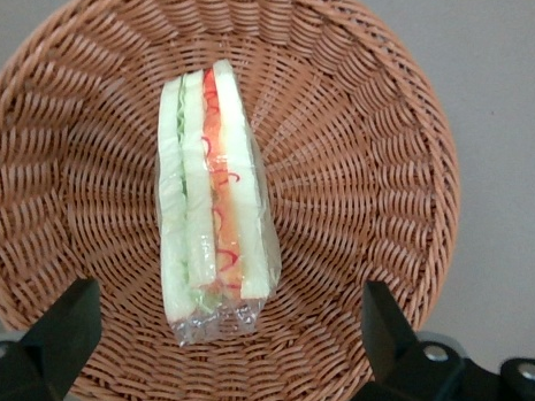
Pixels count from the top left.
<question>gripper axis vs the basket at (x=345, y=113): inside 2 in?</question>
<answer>No.</answer>
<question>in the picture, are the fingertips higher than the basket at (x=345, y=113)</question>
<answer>No.</answer>
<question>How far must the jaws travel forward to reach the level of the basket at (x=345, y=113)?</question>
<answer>0.150 m.</answer>
